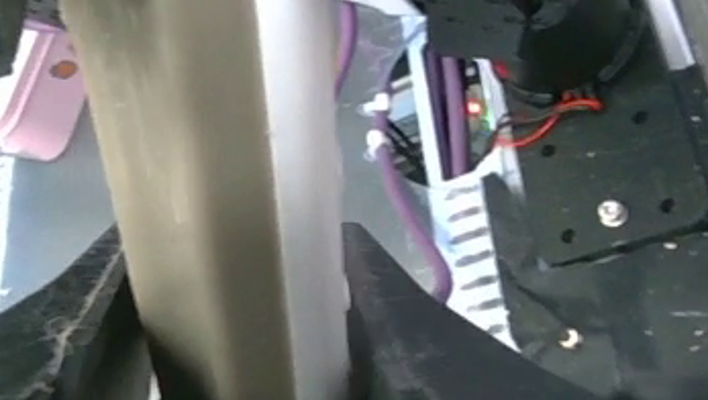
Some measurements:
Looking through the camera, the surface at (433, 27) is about 33 centimeters away.
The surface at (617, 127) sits 38 centimeters from the camera.
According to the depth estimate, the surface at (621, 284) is 36 centimeters from the camera.
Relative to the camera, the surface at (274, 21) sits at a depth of 6 centimeters.
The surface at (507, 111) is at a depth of 41 centimeters.
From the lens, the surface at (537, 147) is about 40 centimeters away.
